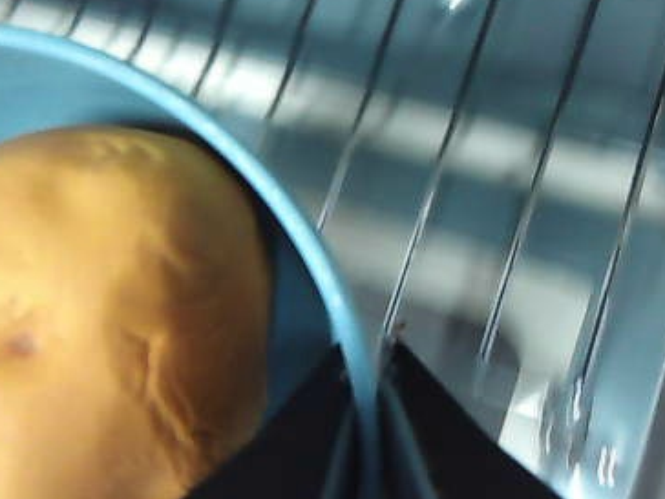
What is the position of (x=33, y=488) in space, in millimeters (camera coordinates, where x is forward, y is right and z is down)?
(110, -38, 31)

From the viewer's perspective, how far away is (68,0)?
0.986 feet

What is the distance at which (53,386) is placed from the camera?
0.11m

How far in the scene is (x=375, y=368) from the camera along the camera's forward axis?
0.12 m

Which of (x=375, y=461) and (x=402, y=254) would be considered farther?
(x=402, y=254)

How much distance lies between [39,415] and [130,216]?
1.14 inches

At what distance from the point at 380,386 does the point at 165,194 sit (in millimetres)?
42

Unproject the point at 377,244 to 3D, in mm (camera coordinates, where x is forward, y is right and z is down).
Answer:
(273, 15, -2)

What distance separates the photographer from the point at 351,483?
0.358ft

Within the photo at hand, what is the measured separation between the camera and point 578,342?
0.25m

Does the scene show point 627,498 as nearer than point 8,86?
No

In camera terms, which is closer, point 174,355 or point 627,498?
point 174,355

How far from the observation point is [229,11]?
10.91 inches

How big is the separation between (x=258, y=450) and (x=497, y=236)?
0.17m

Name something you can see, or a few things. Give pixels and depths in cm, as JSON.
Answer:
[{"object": "potato", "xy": [63, 335], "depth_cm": 11.4}]

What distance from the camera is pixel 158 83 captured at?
0.11m

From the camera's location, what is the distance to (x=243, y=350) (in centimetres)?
13.0
